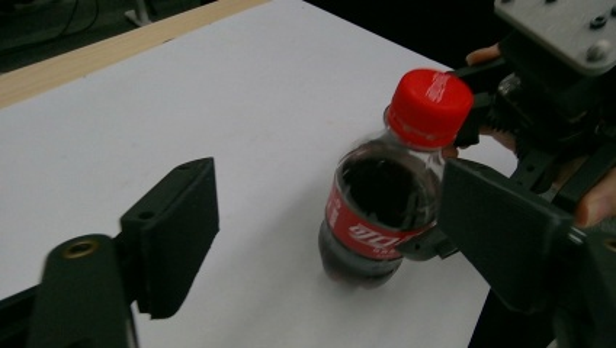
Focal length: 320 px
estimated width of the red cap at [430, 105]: 0.029m
